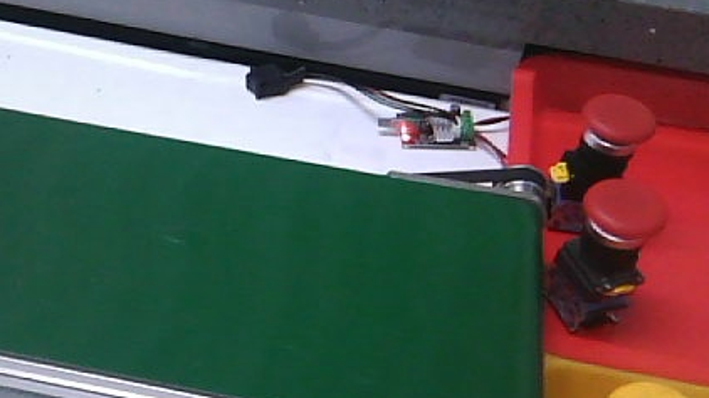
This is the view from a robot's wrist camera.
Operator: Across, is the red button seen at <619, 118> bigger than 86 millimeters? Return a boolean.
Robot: false
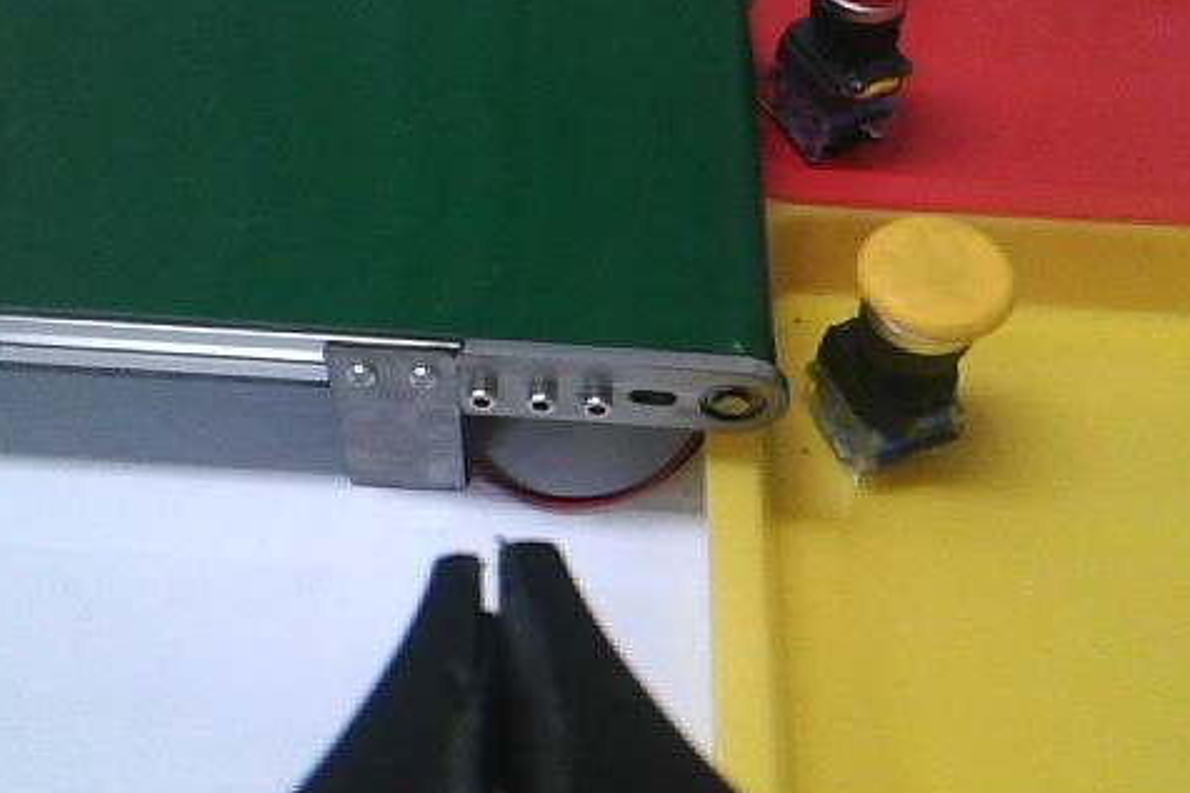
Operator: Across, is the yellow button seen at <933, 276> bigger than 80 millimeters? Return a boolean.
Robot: false
